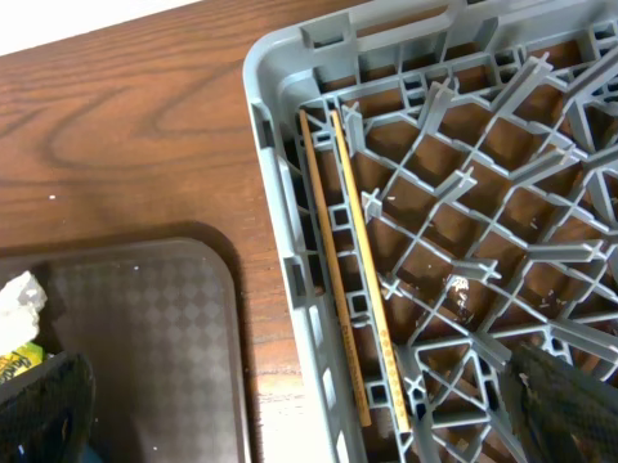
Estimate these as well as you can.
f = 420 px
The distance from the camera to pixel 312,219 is 31.9 cm.
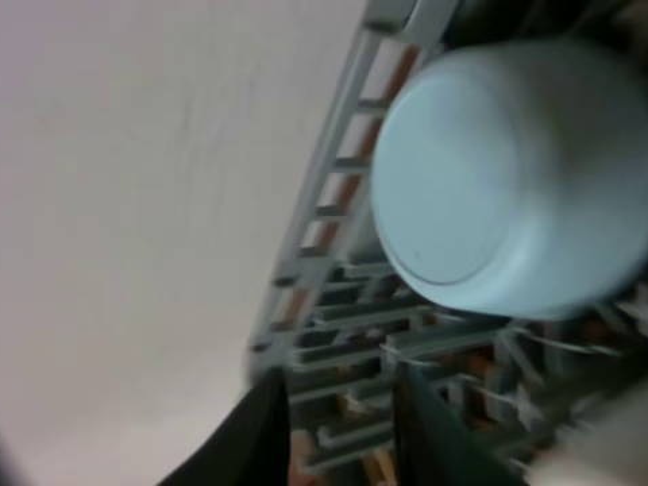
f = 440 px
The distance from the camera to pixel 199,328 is 55.0 cm.
